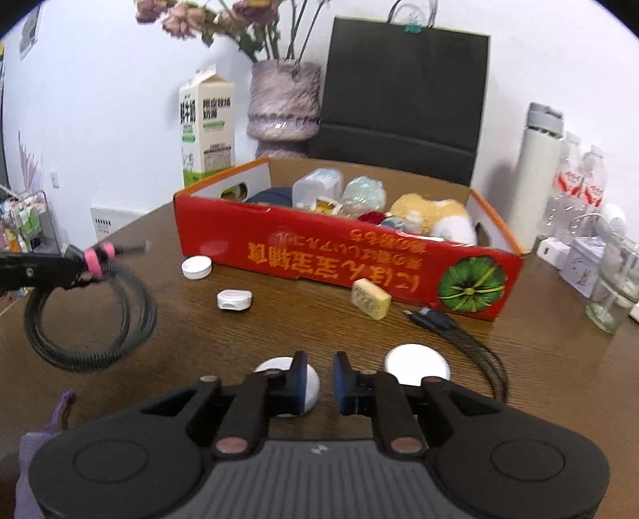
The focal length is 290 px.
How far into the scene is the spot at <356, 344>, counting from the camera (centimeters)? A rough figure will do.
about 21 centimeters
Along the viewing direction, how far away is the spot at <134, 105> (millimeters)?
about 615 millimeters
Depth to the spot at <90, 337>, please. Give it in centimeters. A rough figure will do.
about 19 centimeters
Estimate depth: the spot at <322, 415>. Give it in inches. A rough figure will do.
about 6 inches
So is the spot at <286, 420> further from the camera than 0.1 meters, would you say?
yes
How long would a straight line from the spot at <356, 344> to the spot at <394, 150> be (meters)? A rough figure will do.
about 0.33 meters
